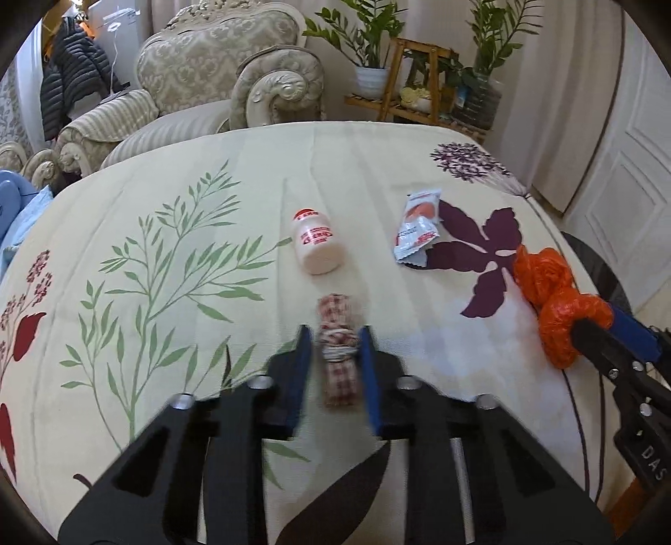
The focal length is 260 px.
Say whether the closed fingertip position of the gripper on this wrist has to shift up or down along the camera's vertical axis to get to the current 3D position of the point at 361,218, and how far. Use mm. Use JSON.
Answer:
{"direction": "up", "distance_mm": 72}

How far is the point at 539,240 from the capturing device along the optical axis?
17.4 centimetres

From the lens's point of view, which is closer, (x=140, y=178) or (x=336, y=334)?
(x=336, y=334)

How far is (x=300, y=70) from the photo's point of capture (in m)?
0.63

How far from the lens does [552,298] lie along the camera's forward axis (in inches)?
4.28

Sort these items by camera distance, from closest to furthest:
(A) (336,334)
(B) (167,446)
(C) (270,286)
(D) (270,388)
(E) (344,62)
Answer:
(B) (167,446), (D) (270,388), (A) (336,334), (C) (270,286), (E) (344,62)

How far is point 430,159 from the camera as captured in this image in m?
0.25

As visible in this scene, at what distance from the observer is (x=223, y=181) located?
0.710 feet

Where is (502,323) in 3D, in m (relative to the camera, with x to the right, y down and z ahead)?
(0.099, 0.031, 0.130)

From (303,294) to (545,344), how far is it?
15.0cm

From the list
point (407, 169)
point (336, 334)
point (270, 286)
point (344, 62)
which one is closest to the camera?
point (336, 334)

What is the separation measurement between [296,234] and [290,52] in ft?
2.66

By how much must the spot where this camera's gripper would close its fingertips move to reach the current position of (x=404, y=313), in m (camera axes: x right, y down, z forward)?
(0.037, -0.012, 0.005)

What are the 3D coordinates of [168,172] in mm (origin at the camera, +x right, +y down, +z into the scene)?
(-193, -113, 237)

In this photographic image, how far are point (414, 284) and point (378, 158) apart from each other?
15.7 cm

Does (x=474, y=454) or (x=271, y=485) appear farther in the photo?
(x=271, y=485)

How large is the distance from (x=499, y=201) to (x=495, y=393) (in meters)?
0.18

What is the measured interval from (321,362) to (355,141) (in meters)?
0.25

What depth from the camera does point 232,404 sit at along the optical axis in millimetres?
65

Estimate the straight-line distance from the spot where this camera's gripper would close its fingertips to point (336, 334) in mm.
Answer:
16

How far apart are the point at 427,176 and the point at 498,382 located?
0.19m

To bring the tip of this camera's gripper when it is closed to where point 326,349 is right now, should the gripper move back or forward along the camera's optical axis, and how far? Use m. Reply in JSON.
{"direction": "back", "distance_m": 0.018}

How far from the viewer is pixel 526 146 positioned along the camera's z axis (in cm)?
112.6

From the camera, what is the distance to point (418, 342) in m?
0.12

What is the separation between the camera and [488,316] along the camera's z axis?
0.13 metres

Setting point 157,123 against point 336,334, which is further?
point 157,123

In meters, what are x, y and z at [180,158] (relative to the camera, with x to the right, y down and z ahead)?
(-0.195, -0.140, 0.259)
